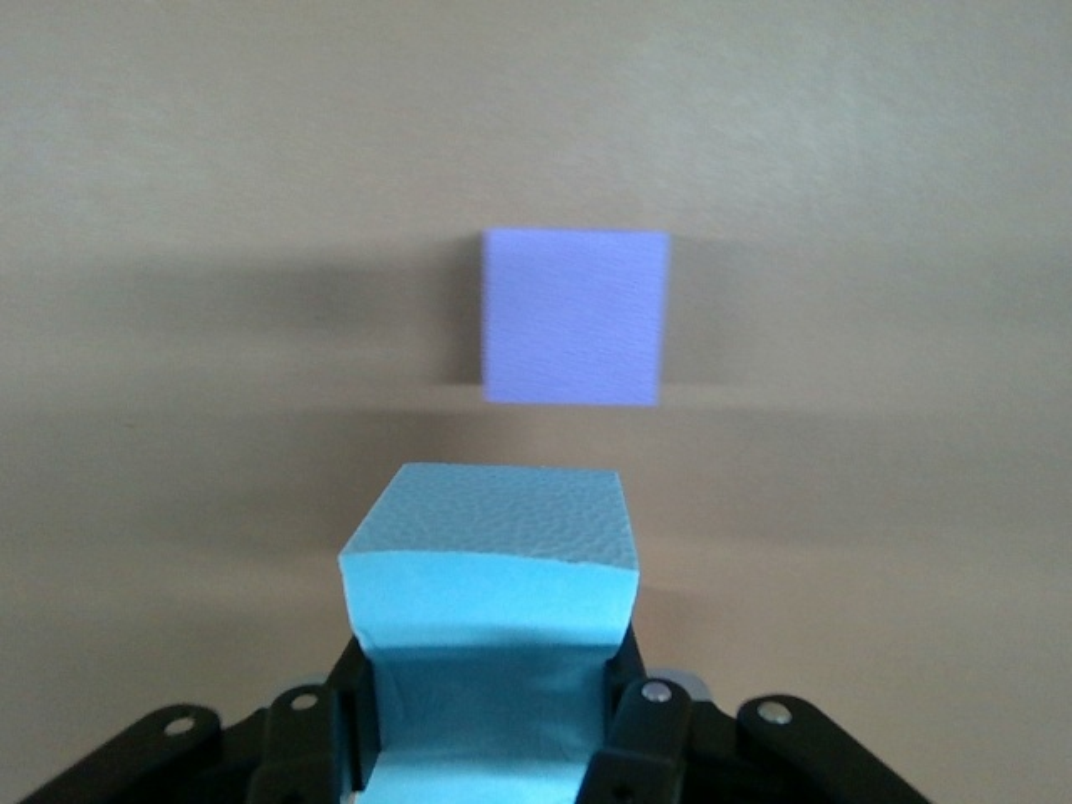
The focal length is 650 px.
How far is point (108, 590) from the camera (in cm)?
31.7
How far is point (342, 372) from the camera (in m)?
0.285
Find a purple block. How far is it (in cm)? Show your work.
Pixel: (573, 317)
Edges: (483, 315), (664, 318)
Apparent span = √((664 - 483)² + (318 - 315)²) = 181 px
Physical span ≈ 5.9 cm
Distance from the camera = focal length × physical span / apparent span = 650 × 5.9 / 181 = 21.2 cm
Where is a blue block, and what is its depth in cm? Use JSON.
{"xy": [489, 628], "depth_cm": 12.7}
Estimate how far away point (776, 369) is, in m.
0.283
